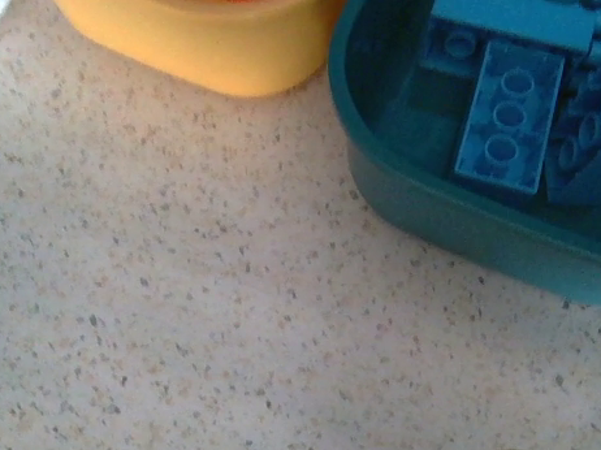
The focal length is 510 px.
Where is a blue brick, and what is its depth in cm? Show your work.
Position in the image: (511, 111)
Opposite edges: (470, 110), (549, 128)
Apparent size = sqrt((549 - 470)^2 + (128 - 110)^2) = 81 px
Actual size ≈ 3.1 cm
Distance from the camera = focal length * actual size / apparent size = 510 * 3.1 / 81 = 19.5 cm
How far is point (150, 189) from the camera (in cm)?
22.9
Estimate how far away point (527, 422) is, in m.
0.193
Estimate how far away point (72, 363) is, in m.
0.209
